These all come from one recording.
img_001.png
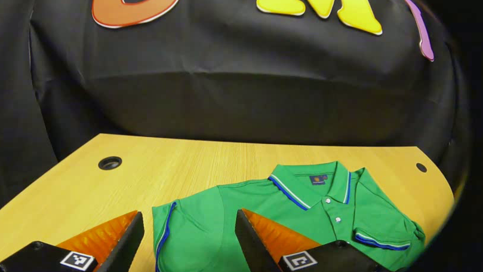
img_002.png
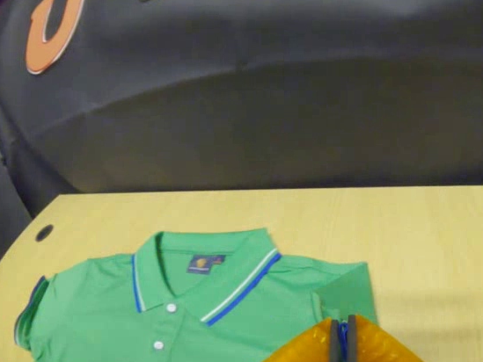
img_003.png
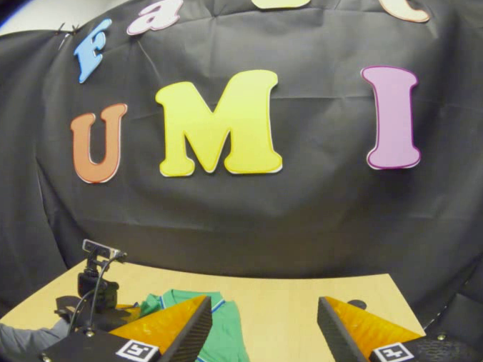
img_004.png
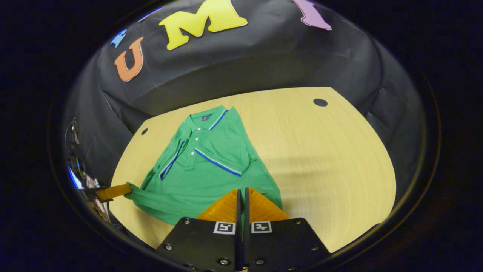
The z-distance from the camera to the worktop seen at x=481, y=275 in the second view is 6.6 inches.
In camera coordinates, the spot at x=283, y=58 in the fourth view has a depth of 14.3 inches.
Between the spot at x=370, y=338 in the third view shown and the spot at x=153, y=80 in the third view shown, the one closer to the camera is the spot at x=370, y=338 in the third view shown.
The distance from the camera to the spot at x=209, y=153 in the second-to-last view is 24.9 inches.
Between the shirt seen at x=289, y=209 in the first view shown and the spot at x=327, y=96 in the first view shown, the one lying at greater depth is the spot at x=327, y=96 in the first view shown.
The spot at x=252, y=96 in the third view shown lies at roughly 23.3 inches from the camera.
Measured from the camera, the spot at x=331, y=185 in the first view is 11.9 inches away.
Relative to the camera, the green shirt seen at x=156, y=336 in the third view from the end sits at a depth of 8.7 inches.
